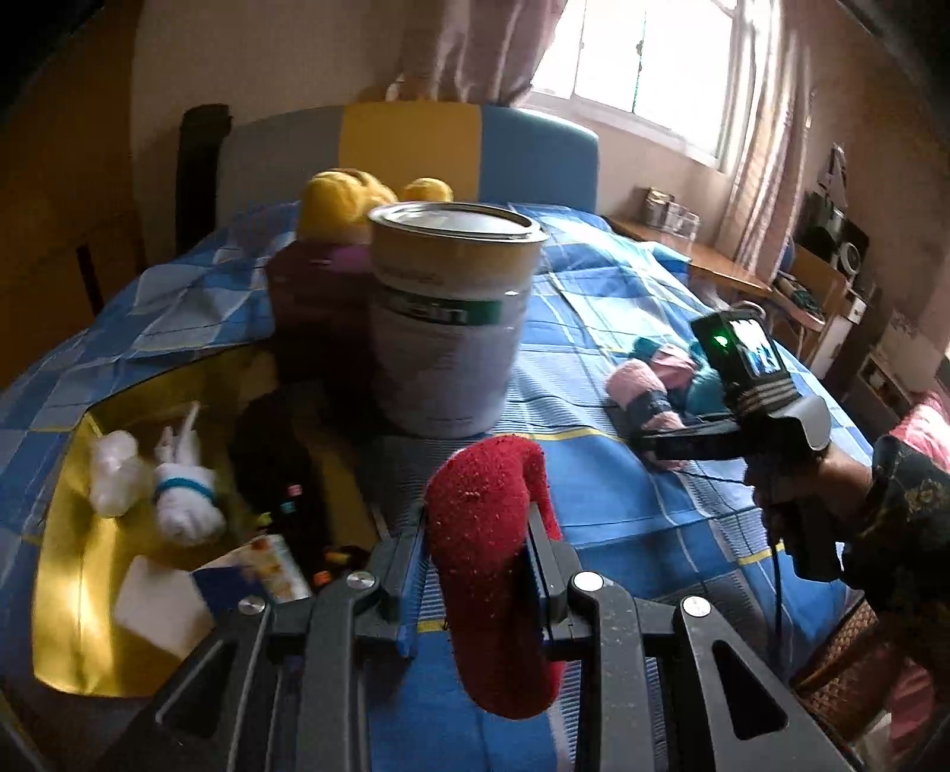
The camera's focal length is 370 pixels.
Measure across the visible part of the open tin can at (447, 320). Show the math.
Physical size ≈ 10.9 cm
Endpoints: (370, 320), (523, 320)
Apparent size = 523 - 370 = 153 px
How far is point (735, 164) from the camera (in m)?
1.04
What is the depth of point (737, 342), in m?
0.19
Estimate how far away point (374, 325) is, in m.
0.26
